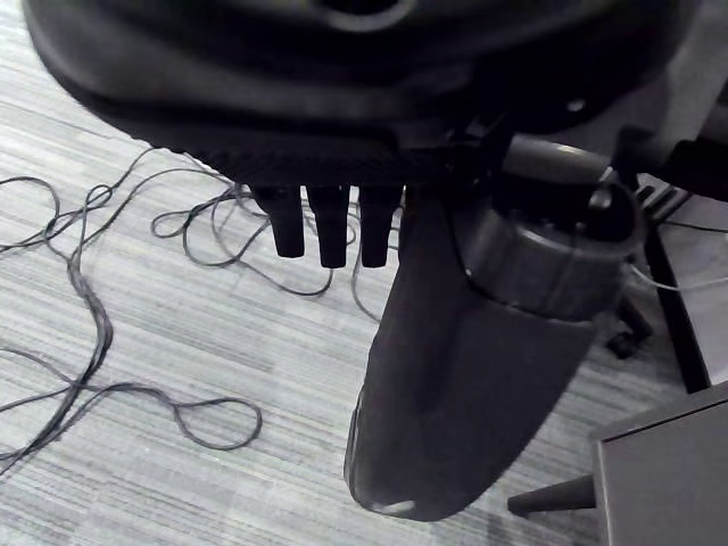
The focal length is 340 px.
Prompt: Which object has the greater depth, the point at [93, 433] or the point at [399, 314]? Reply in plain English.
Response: From the camera's viewpoint, the farther of the point at [93, 433] and the point at [399, 314] is the point at [93, 433].

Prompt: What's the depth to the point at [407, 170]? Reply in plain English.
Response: In camera coordinates, the point at [407, 170] has a depth of 6.8 cm.

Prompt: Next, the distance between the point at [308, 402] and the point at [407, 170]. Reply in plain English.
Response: The segment joining the point at [308, 402] and the point at [407, 170] has a length of 62.3 cm.

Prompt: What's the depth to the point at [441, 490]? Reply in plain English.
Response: Judging by eye, the point at [441, 490] is 10.0 cm from the camera.

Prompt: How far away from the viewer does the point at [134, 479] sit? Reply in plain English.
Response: In camera coordinates, the point at [134, 479] has a depth of 50.9 cm.

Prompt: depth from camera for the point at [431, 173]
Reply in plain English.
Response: The camera is separated from the point at [431, 173] by 6.7 cm.

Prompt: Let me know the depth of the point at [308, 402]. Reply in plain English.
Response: The point at [308, 402] appears at a camera distance of 62.9 cm.

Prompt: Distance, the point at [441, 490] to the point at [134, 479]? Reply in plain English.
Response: The point at [134, 479] lies at a distance from the point at [441, 490] of about 60.4 cm.

